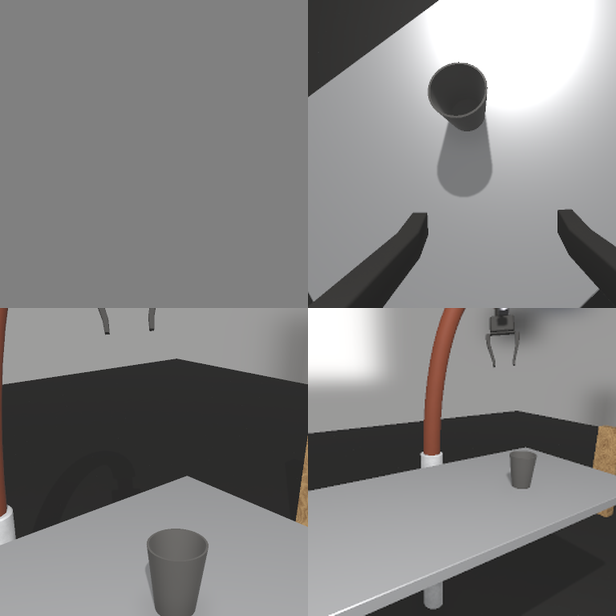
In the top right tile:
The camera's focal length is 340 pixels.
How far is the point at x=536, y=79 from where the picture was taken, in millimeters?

566 millimeters.

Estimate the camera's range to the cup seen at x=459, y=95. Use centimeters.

55.8 centimeters.

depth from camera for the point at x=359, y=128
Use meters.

0.596 meters.

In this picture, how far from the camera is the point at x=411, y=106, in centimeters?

59.0 centimeters.

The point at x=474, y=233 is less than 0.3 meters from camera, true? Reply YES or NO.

NO.

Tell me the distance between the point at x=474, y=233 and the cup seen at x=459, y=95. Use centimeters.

22.1 centimeters.

